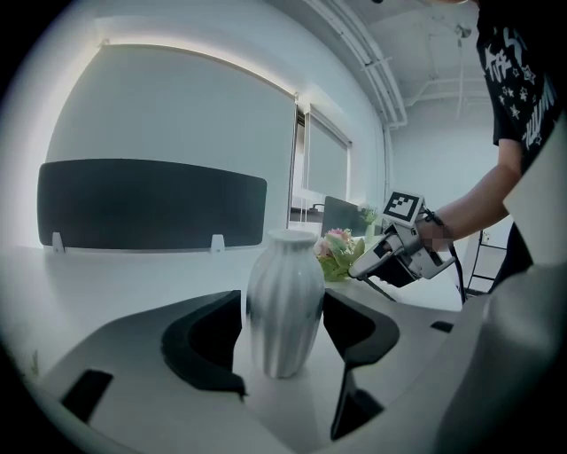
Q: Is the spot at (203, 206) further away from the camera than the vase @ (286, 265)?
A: yes
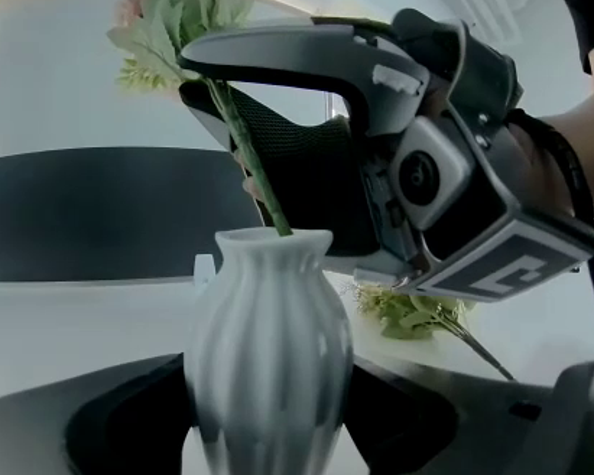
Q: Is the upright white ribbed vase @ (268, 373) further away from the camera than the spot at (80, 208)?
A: no
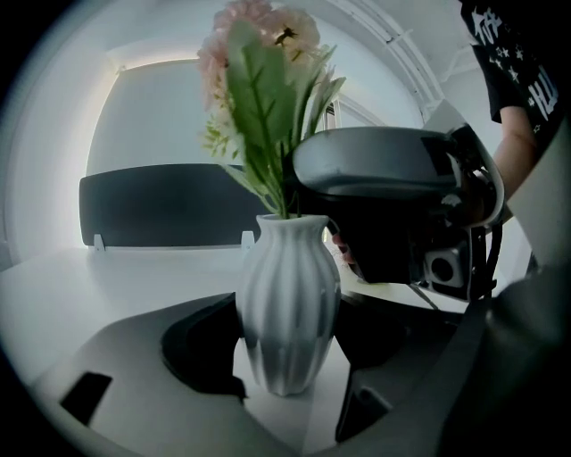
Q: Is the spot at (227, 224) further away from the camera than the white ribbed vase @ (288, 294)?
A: yes
